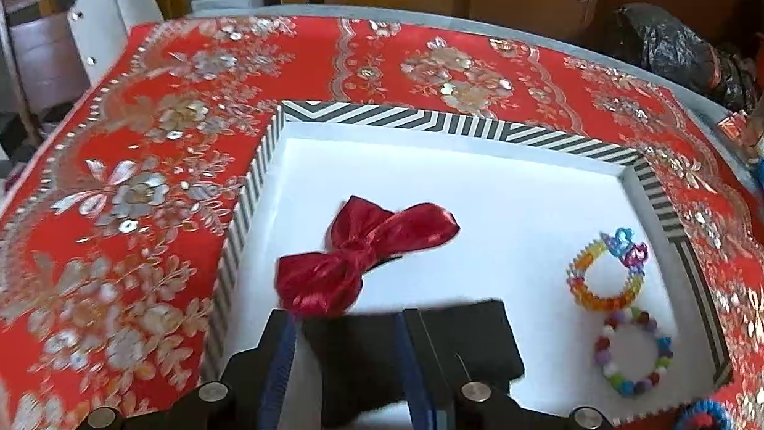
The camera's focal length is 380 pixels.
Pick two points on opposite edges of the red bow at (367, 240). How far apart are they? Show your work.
True size ≈ 10.0 cm
Opposite edges: (280, 300), (422, 203)
Size in the image = √((422 − 280)² + (300 − 203)²) = 172 px
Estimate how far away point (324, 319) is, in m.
0.172
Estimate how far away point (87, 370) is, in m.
0.175
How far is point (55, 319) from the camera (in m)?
0.192
